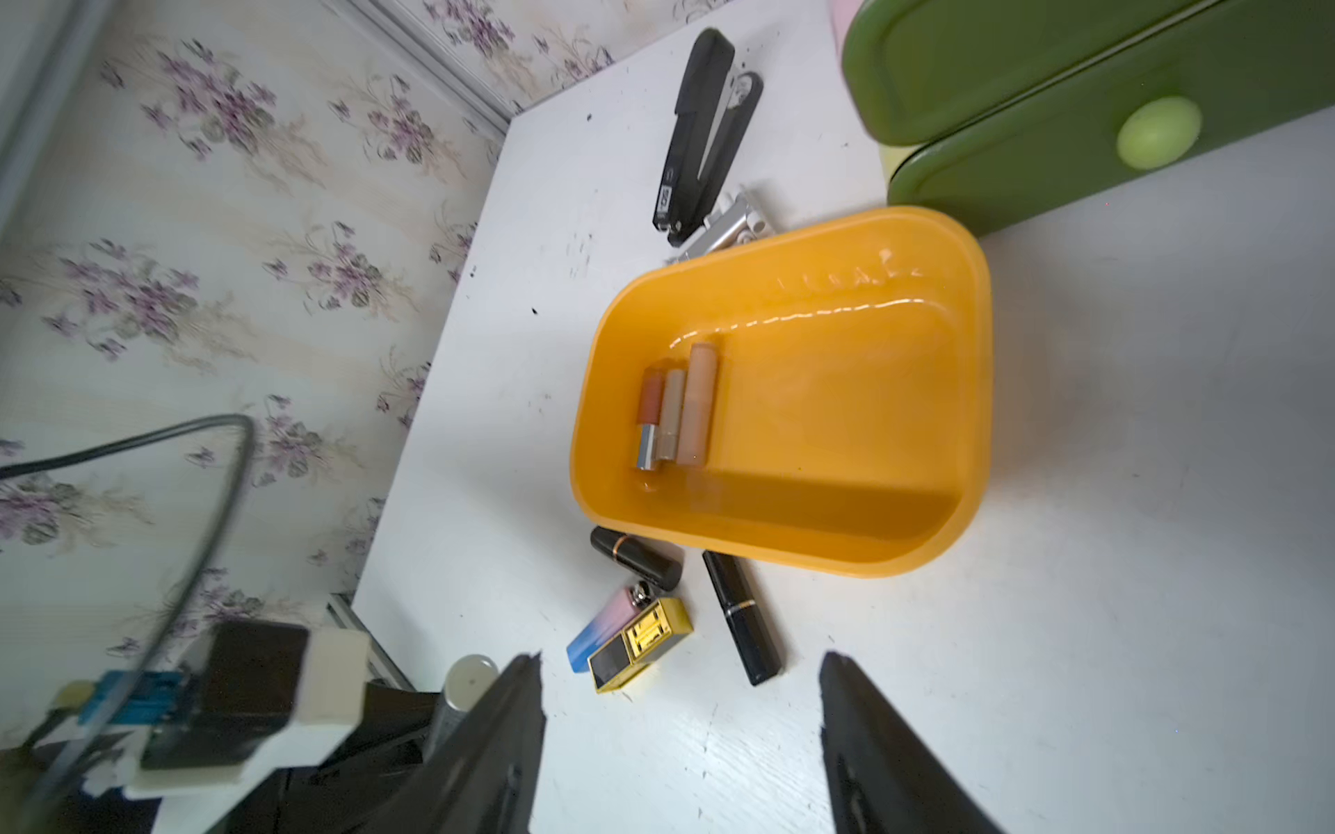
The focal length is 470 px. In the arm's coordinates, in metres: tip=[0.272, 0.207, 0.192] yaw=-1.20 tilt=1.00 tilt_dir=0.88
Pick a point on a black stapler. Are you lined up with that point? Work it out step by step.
Black stapler: pixel (692, 183)
Spot straight below the gripper: (900, 639)
Offset right in the image ≈ -0.105 m
Offset up in the image ≈ 0.315 m
Image right, in the arm's axes = (cos(yaw), sin(yaw)) = (cos(-1.20), sin(-1.20)) = (0.362, -0.932)
Image up, in the arm's axes = (-sin(yaw), cos(yaw)) = (0.932, 0.362)
Move = offset right · image right + offset up · image up = -0.105 · (0.362, -0.932) + 0.315 · (0.932, 0.362) = (0.256, 0.212) m
Goal = tip + move = (0.272, 0.207) + (0.256, 0.212) = (0.528, 0.419) m
Length of the move = √(0.256² + 0.212²) = 0.332 m
Lined up (within 0.02 m)? 0.332 ≥ 0.02, so no
